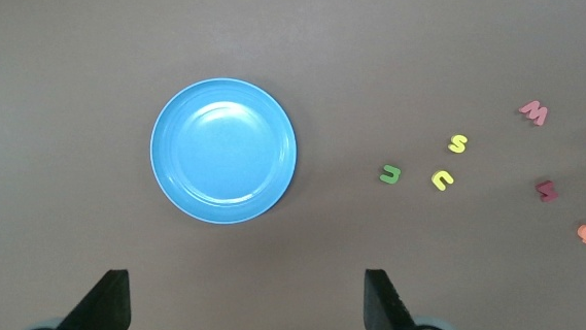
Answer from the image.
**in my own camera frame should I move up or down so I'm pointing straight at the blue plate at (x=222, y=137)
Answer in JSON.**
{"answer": "up"}

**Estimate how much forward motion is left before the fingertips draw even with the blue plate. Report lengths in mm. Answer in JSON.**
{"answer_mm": 394}

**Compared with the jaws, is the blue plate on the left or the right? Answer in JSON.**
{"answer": "left"}

